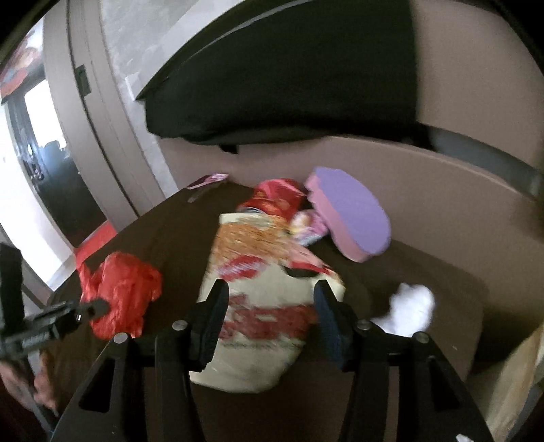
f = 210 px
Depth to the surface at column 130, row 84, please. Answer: 46.6 centimeters, roughly.
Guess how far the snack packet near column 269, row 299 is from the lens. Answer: That's 14.8 centimeters.
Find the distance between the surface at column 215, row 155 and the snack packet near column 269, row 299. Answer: Best guess: 35.5 centimeters.
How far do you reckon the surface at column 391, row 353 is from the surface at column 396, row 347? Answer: It comes to 0.4 centimeters.
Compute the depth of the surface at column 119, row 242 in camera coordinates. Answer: The depth is 34.0 centimeters.
